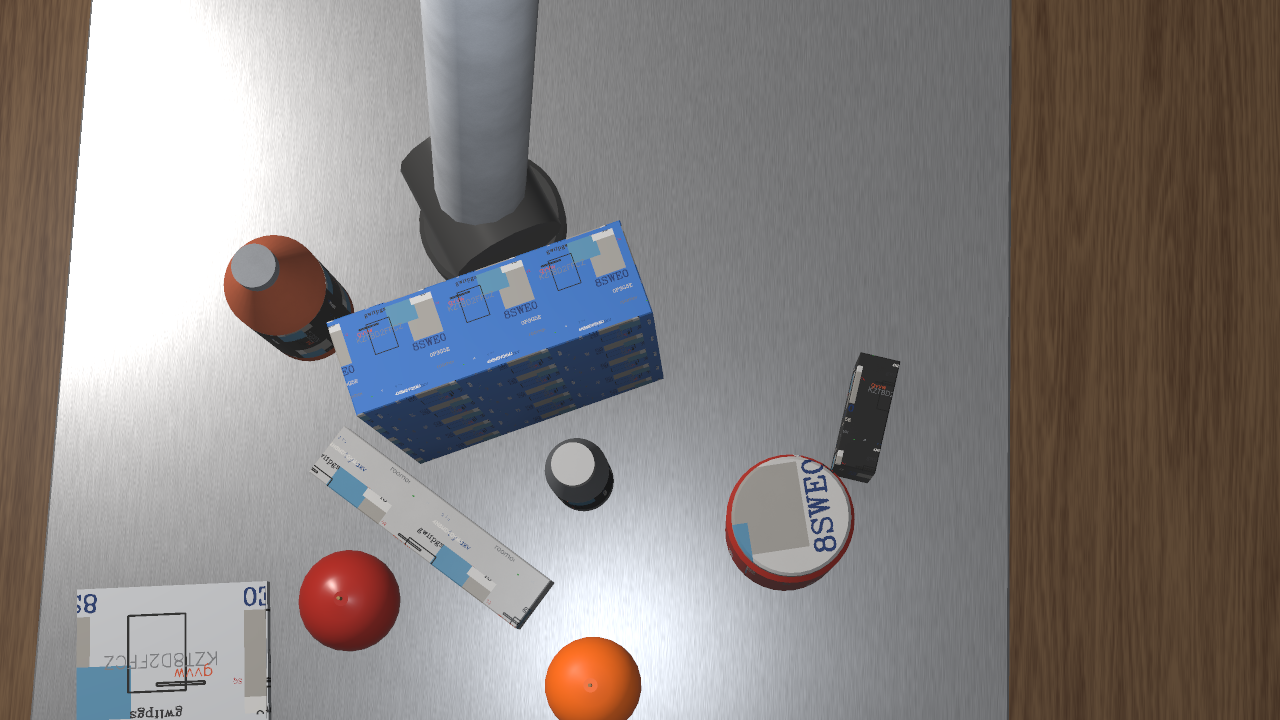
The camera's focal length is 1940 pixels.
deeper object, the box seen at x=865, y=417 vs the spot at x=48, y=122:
the spot at x=48, y=122
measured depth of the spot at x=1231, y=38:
2.28 metres
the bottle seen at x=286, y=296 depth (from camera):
1.33 metres
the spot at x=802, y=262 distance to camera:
1.48 metres
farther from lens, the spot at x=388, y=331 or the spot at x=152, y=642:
the spot at x=152, y=642
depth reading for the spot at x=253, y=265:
1.30 metres
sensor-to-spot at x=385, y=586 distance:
1.39 metres
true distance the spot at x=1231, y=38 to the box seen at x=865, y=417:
1.12 metres
